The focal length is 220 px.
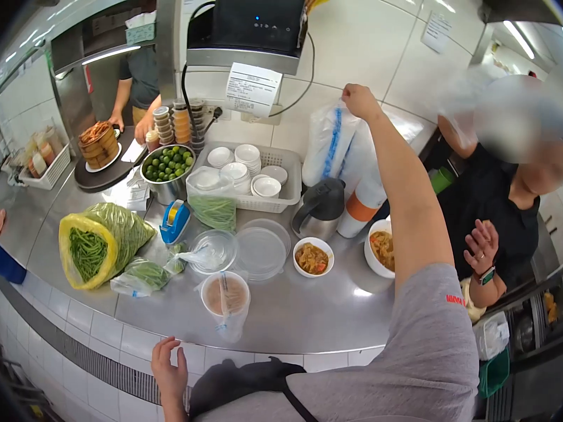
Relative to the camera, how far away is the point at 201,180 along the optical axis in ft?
1.738

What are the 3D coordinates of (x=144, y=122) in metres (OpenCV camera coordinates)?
(-0.559, -0.359, 0.698)

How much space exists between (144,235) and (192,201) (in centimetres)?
18.5

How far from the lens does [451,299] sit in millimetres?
148

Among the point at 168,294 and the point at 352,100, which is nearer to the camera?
the point at 352,100

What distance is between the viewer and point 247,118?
0.593 meters

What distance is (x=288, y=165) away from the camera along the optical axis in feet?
2.315

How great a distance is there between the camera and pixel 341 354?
0.465m

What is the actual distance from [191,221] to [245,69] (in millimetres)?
489

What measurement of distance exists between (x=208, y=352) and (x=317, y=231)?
1097 millimetres

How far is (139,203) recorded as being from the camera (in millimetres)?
579

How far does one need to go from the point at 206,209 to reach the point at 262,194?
15.5cm

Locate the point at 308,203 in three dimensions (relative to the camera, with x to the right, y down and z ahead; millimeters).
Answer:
(62, -17, 495)

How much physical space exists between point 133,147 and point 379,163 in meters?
0.891

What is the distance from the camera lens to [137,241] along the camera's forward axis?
1.615 ft

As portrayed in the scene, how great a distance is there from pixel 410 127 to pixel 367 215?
282mm

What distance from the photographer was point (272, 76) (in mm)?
284

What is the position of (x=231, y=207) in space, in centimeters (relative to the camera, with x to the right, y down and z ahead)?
(-12.6, -1.0, 54.1)

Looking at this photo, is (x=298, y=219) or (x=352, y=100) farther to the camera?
(x=298, y=219)

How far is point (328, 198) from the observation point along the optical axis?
512 millimetres
